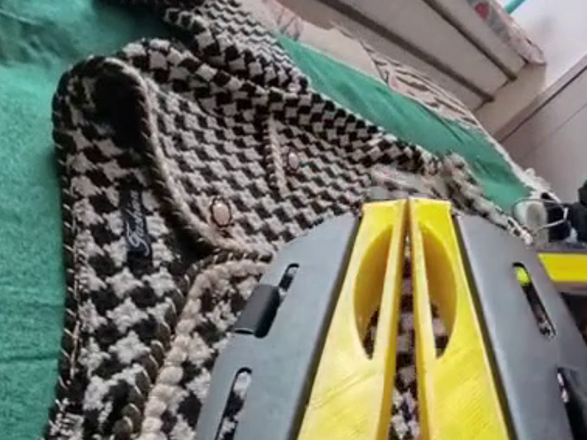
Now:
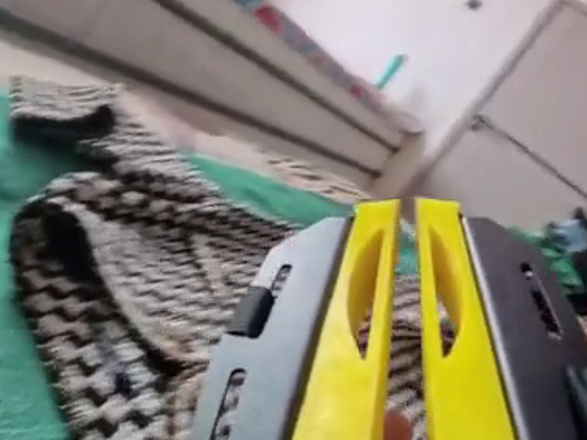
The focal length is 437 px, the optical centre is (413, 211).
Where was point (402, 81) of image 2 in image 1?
[533, 8]
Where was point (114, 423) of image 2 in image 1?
[119, 297]
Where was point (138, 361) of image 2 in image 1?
[163, 238]
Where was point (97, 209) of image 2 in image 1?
[165, 78]
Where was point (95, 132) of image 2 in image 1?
[185, 2]
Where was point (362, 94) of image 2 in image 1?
[488, 13]
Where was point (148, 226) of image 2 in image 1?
[220, 103]
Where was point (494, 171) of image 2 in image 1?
out of view
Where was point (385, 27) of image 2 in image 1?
out of view
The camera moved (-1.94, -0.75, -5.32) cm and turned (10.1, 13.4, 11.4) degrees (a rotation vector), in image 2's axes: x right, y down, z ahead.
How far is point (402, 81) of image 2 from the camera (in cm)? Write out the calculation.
Match in image 1: (533, 8)
Lens distortion: too large to triangulate
Depth by eye ~ 335.6 cm
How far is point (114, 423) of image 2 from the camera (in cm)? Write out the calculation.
Match in image 1: (119, 297)
Lens distortion: too large to triangulate
Depth by eye ~ 22.6 cm
